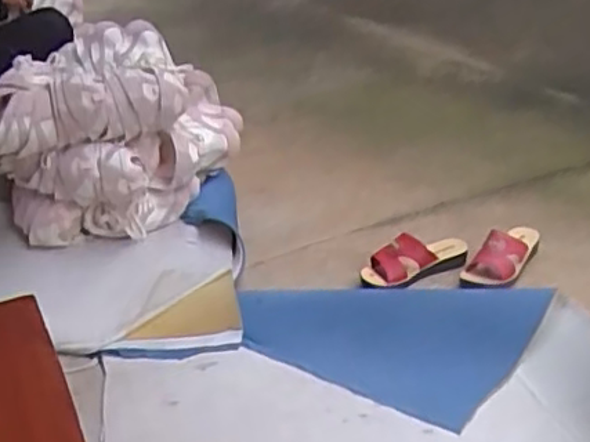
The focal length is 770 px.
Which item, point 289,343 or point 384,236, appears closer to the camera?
point 289,343

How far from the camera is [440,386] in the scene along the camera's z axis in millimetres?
1204

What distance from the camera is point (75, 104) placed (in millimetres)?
1501

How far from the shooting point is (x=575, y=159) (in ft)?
6.065

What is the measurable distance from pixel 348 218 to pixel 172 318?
453 millimetres

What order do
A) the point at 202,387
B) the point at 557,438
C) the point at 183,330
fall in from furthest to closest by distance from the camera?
1. the point at 183,330
2. the point at 202,387
3. the point at 557,438

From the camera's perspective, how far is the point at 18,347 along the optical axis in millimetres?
977

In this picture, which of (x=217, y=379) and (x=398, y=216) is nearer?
(x=217, y=379)

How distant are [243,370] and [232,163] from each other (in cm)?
70.8

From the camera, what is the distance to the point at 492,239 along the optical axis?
4.550 ft

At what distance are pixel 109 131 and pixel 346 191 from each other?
536mm

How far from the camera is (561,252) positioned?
4.882 ft

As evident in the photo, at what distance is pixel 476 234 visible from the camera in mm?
1567

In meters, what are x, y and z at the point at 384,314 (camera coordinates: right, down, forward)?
(0.152, 0.158, 1.297)

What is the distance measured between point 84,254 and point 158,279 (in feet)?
0.900

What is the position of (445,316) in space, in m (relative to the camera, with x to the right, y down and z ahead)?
(0.249, 0.159, 1.265)

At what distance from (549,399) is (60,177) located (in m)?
1.024

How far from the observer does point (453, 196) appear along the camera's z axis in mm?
1755

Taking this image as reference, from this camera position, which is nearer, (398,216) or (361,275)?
(361,275)

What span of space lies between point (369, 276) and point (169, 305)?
0.372 metres

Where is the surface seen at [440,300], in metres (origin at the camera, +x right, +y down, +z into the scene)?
(0.246, 0.135, 1.299)

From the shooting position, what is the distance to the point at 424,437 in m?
1.075

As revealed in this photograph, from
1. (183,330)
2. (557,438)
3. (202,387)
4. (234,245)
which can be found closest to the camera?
(557,438)
